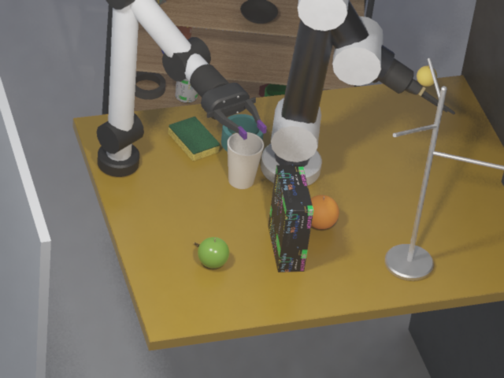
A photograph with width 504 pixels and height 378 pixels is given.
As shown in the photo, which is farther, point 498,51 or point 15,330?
point 498,51

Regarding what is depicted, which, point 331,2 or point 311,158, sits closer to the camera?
point 331,2

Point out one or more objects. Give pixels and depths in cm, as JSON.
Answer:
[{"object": "box", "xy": [290, 218], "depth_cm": 442.3}, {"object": "cup", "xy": [243, 159], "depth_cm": 464.7}]

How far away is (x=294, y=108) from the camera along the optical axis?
15.156 ft

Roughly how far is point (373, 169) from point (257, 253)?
0.414 meters

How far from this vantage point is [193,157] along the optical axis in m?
4.769

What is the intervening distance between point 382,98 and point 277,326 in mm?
831

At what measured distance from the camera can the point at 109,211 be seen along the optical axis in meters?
4.622

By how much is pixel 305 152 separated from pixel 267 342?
3.555 feet

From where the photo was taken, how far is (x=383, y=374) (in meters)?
5.586

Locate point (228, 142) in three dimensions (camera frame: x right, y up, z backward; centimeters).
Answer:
(-5.2, 10.4, -466.6)

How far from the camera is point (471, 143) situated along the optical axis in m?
4.919

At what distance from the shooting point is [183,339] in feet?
14.306

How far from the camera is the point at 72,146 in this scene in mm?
6160

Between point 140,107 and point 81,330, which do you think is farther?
point 140,107

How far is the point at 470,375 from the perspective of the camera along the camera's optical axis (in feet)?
17.410

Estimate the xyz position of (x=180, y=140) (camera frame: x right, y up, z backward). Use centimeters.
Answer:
(-16.5, 11.2, -479.6)

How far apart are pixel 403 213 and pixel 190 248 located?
1.664 ft
